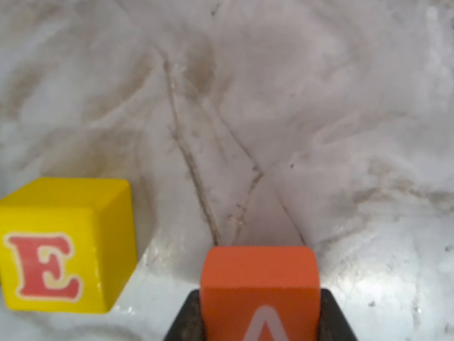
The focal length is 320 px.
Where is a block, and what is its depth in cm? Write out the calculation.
Position in the image: (260, 314)
Endpoints: (203, 314), (318, 315)
Size in the image = √((318 - 203)² + (315 - 314)²) = 115 px
Actual size ≈ 2.9 cm
Depth = focal length × actual size / size in the image = 320 × 2.9 / 115 = 8.1 cm
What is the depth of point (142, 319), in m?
0.108
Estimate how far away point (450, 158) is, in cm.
9.2
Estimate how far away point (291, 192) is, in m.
0.096
